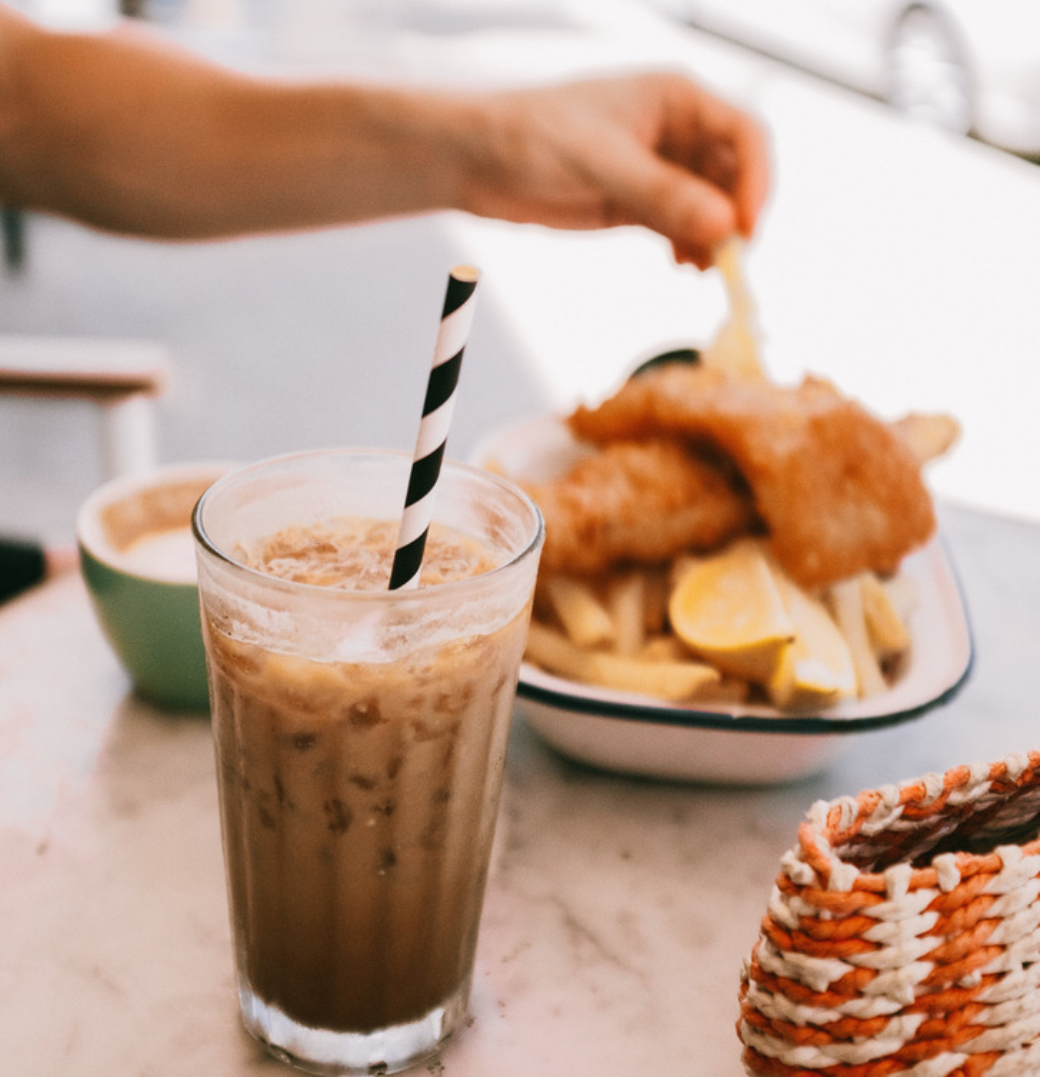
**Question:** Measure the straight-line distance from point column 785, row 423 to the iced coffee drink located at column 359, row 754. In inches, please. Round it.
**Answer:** 9 inches

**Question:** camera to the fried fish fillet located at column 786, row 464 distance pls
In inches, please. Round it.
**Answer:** 24 inches

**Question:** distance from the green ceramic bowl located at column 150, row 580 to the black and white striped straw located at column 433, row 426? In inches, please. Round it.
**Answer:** 7 inches

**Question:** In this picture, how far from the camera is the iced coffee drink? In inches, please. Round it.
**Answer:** 18 inches

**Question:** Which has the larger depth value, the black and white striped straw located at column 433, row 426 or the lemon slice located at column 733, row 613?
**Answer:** the lemon slice

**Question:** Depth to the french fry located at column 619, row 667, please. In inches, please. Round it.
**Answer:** 23 inches

